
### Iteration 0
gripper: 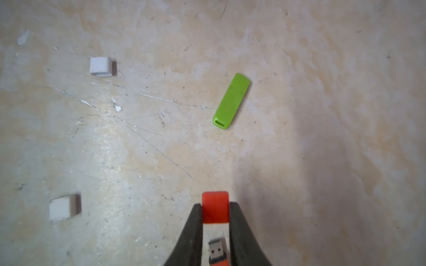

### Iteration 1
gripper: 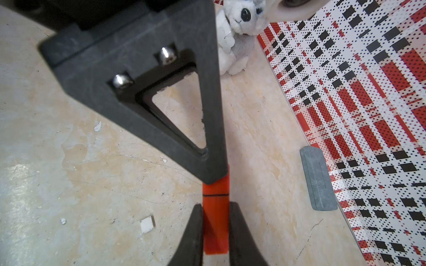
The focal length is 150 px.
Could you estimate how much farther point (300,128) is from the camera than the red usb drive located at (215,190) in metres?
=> 0.423m.
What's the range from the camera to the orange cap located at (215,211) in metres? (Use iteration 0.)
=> 0.093m.
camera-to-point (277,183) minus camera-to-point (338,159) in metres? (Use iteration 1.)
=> -0.109m.
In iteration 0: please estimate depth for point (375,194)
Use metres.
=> 0.164m.
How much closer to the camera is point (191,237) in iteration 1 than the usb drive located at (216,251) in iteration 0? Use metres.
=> 0.073m.
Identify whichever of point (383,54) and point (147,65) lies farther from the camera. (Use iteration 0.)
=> Point (383,54).
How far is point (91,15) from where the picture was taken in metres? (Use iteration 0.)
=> 0.162m.
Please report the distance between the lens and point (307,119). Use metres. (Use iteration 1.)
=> 0.546m.
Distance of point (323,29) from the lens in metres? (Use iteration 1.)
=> 0.457m.
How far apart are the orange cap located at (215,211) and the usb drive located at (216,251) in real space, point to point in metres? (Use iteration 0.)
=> 0.075m.
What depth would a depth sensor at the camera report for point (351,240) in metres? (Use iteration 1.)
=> 0.422m.
